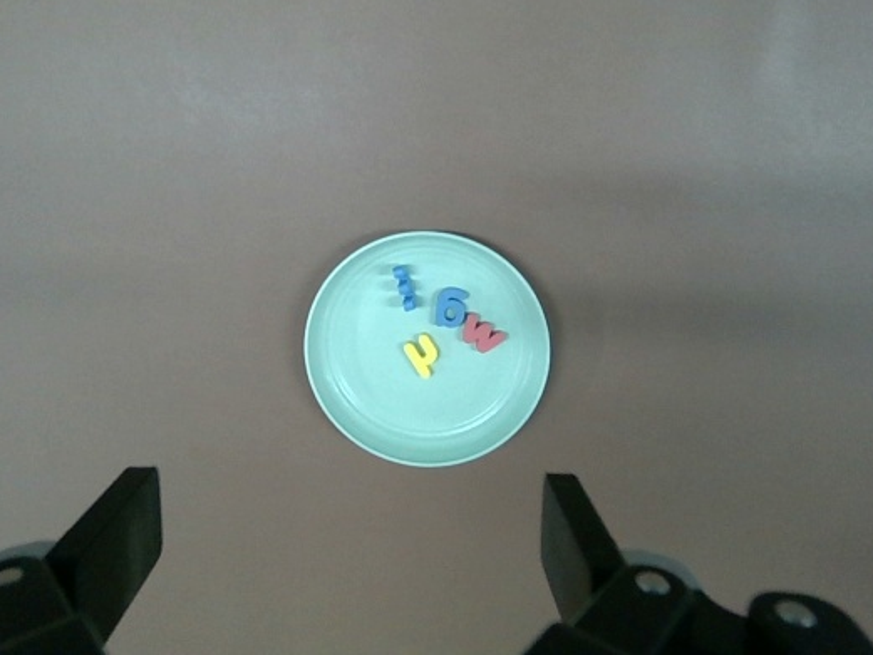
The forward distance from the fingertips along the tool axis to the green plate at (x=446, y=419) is 39 centimetres.
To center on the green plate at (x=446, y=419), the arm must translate right.
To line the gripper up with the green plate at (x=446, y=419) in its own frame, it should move 5 centimetres to the right and 11 centimetres down.
